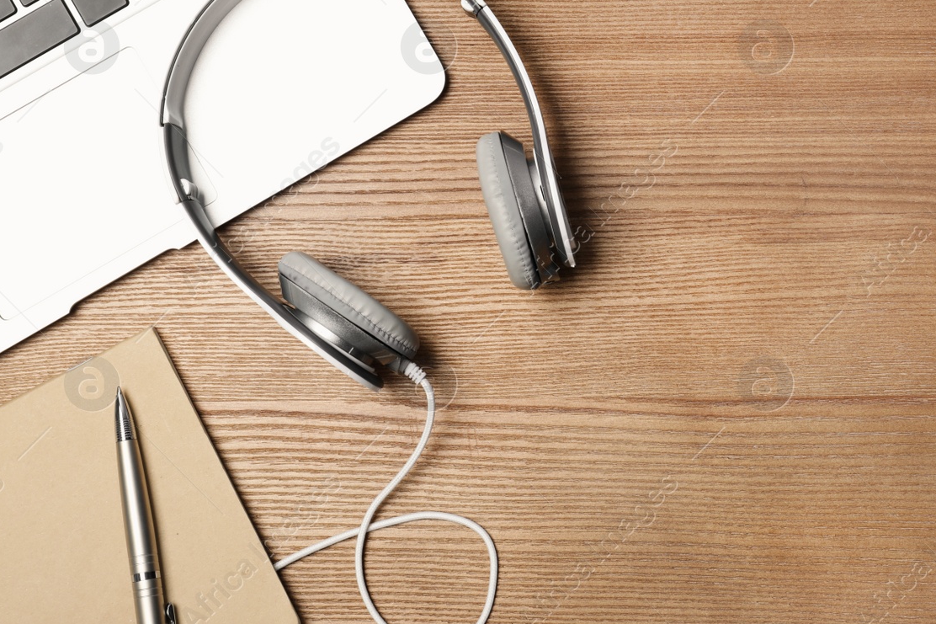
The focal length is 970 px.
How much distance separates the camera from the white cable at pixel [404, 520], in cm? 41.1 cm
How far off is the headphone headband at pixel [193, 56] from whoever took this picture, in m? 0.400 m
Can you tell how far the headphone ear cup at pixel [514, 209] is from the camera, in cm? 38.0 cm
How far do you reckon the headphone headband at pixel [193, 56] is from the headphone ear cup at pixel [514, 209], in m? 0.151 m
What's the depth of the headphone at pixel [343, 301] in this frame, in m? 0.379 m
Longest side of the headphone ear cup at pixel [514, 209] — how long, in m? 0.064 m
